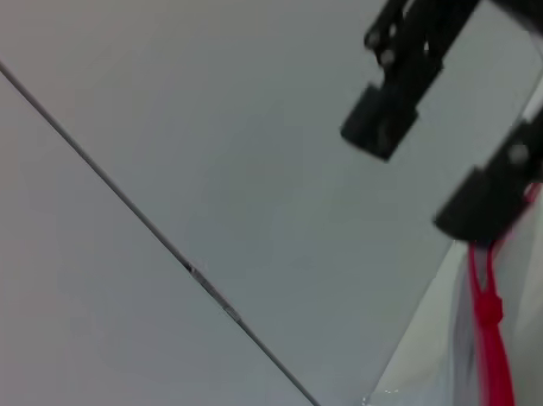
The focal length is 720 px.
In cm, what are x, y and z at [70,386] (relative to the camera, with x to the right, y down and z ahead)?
(-10.0, 9.2, 36.2)

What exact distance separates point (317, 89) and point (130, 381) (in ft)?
0.737

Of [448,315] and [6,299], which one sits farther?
[448,315]

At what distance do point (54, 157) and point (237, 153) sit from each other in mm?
114

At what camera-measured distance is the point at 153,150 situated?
15.75 inches

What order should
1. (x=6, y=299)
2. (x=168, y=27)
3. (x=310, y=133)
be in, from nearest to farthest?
(x=6, y=299) → (x=168, y=27) → (x=310, y=133)

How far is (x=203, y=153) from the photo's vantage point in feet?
1.382

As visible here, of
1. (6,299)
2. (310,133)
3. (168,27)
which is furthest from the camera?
(310,133)

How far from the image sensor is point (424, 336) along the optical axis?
511 millimetres

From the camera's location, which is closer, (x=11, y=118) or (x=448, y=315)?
(x=11, y=118)

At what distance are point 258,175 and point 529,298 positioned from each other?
198 millimetres

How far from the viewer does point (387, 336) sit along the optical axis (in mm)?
516

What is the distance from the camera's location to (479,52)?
2.029 feet

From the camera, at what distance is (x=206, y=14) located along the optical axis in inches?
16.85

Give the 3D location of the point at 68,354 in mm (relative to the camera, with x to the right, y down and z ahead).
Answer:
(-102, 76, 363)

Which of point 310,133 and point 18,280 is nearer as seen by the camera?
point 18,280

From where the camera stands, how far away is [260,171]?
448mm

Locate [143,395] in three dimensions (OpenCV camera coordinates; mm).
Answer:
(-69, 104, 387)

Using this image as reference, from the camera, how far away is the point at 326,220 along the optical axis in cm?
48.2

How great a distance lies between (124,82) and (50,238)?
0.093m

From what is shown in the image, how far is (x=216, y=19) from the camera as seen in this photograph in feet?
1.418

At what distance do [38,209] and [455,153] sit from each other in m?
0.350

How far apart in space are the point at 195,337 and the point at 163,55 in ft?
0.526
